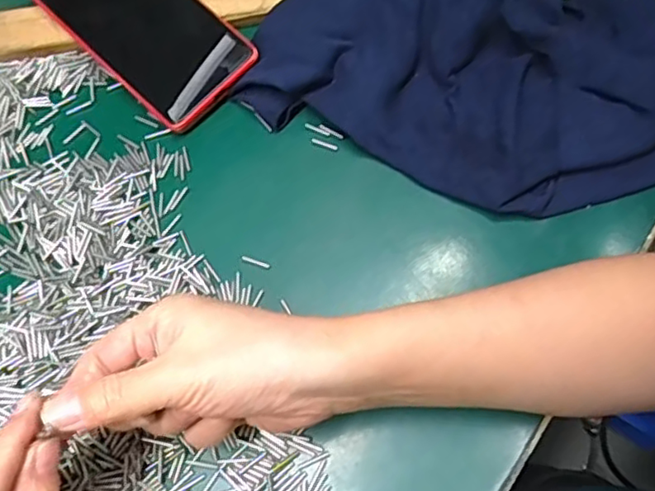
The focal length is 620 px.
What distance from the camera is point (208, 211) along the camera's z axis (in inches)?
15.05

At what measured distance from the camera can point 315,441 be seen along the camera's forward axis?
329 millimetres

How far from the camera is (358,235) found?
1.212 feet

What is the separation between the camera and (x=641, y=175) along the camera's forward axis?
1.215 feet

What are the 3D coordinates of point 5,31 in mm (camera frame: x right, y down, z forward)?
(-216, -144, 428)

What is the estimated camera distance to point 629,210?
1.179 feet

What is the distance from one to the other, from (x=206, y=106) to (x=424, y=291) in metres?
0.184

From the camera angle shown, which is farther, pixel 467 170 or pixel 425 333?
pixel 467 170

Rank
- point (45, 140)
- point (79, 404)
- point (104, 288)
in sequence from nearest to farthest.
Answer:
point (79, 404), point (104, 288), point (45, 140)

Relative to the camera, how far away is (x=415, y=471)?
1.059ft

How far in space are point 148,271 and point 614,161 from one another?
0.950 feet

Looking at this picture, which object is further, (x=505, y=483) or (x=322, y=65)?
(x=322, y=65)

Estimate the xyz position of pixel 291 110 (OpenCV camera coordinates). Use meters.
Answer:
(-0.022, -0.087, 0.398)

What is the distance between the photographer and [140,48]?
0.416m

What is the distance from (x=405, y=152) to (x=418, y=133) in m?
0.017

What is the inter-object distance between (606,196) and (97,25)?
1.133ft

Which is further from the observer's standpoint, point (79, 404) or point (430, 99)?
point (430, 99)

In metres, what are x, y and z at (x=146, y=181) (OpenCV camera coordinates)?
(-0.112, -0.040, 0.392)

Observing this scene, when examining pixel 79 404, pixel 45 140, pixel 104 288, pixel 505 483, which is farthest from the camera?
pixel 45 140

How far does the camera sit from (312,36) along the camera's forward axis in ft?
1.286

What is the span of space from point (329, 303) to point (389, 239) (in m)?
0.053

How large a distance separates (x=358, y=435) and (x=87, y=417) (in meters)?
0.139

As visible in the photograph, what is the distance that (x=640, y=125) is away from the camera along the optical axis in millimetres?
363
